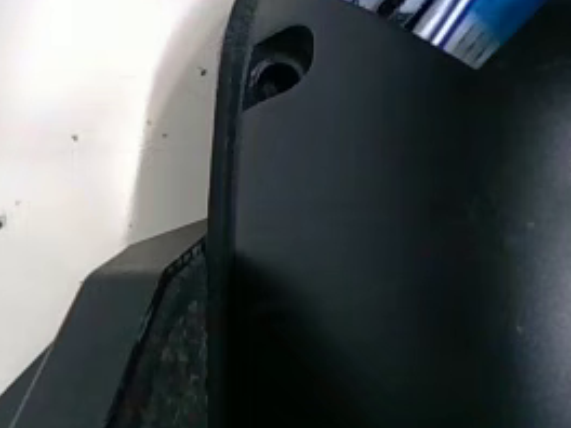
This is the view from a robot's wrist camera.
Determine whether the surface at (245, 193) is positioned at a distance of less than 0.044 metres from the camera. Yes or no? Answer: no
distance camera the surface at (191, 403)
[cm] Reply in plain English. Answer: The range from the camera to the surface at (191, 403) is 8.0 centimetres.
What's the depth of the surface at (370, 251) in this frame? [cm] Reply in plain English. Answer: From the viewpoint of this photo, the surface at (370, 251) is 8.3 centimetres away.
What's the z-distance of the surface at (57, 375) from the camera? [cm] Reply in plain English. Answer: Seen from the camera, the surface at (57, 375) lies at a depth of 6.8 centimetres.
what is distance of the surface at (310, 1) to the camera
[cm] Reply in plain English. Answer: From where the picture was taken, the surface at (310, 1) is about 9.4 centimetres away.
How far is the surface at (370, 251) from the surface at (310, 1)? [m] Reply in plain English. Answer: In the real scene, the surface at (370, 251) and the surface at (310, 1) are separated by 0.030 metres, point to point.
